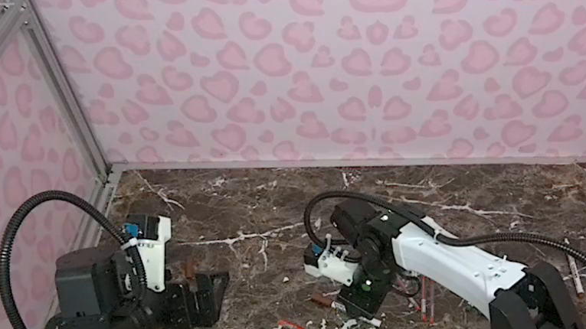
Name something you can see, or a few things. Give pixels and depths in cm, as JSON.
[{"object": "red pen lying alone", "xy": [284, 323], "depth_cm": 98.5}]
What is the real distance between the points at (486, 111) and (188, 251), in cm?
65.8
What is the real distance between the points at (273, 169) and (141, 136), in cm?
28.9
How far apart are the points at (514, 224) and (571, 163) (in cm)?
23.0
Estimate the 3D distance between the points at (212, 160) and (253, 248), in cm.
27.6
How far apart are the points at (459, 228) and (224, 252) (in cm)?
45.7
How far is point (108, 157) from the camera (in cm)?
125.9
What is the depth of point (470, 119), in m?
1.187
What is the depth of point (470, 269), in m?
0.669
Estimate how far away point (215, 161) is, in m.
1.266
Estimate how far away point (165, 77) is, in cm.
110.3
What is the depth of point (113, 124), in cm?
119.2
